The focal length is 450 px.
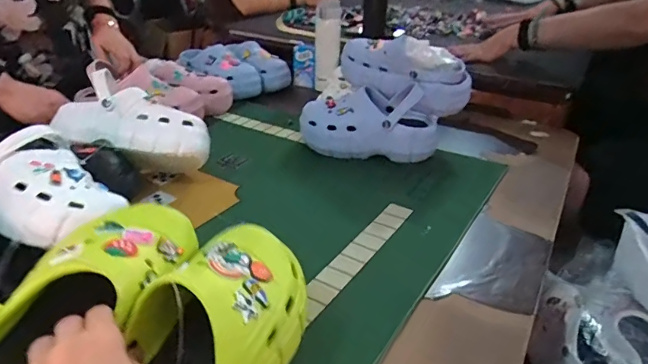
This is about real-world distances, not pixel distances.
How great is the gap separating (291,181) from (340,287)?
386mm

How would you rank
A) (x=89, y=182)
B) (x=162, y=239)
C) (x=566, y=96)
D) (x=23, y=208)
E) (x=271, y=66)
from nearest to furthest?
(x=162, y=239) → (x=23, y=208) → (x=89, y=182) → (x=566, y=96) → (x=271, y=66)

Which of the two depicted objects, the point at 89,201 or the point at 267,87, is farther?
the point at 267,87

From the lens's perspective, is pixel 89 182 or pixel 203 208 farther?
pixel 203 208

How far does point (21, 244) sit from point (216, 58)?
2.676 ft

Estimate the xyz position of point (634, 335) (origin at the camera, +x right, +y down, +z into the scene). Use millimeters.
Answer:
(475, 235, 696)

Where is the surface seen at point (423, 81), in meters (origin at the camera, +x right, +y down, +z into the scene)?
(0.197, -0.199, 0.899)

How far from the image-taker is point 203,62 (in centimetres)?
122.0

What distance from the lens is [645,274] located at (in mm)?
740

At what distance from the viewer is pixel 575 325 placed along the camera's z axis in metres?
0.706

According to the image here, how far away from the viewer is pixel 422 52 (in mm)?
885

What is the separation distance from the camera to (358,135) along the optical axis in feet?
2.925

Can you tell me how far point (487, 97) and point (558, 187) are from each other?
34.5cm

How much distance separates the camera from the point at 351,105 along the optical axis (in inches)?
35.75

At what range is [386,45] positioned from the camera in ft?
3.017

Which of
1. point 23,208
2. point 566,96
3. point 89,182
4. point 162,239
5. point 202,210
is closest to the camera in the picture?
point 162,239

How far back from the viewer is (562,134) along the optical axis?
3.562 feet

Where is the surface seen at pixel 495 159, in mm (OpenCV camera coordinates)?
(376, -50, 994)

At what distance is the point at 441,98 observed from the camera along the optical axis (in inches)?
36.38

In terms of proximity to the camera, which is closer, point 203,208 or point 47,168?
point 47,168

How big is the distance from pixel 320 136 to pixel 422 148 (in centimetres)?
20.4

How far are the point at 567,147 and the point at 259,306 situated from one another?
96.3 centimetres

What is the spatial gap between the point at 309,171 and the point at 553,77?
65.1 cm
